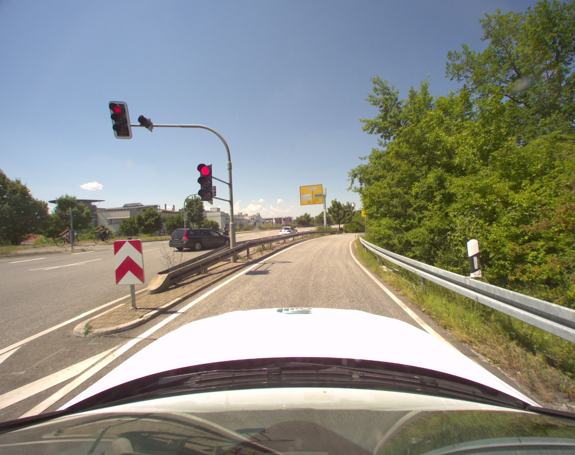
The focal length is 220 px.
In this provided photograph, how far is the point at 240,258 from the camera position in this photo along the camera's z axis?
9.59 m

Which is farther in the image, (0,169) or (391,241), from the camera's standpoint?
(0,169)

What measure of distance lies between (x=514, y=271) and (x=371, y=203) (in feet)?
25.1

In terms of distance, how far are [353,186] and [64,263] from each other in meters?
16.3

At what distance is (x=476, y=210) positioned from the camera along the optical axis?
5873 mm

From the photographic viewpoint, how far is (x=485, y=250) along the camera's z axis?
16.4 feet

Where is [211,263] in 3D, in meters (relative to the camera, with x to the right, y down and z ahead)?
(-2.51, 1.15, 6.72)

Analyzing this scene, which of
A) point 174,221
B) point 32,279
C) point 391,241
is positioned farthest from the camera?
point 174,221

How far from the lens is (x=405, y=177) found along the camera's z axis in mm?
8540

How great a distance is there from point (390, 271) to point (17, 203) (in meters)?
37.6

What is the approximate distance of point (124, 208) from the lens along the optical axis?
79505 millimetres

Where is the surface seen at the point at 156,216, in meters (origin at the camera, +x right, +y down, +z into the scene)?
(-27.40, -1.91, 43.80)

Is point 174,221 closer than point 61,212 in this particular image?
No

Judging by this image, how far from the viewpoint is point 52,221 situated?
3123cm

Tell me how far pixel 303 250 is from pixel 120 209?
9097cm

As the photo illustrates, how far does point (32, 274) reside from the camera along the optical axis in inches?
290

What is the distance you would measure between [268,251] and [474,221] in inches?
374

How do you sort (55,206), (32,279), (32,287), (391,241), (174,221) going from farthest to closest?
(174,221) → (55,206) → (391,241) → (32,279) → (32,287)

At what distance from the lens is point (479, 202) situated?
215 inches

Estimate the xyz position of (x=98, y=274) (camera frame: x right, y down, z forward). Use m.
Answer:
(-6.44, 1.60, 7.17)

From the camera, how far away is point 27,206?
24066mm

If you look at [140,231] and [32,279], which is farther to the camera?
[140,231]

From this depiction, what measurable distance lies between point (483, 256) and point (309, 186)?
35121 mm
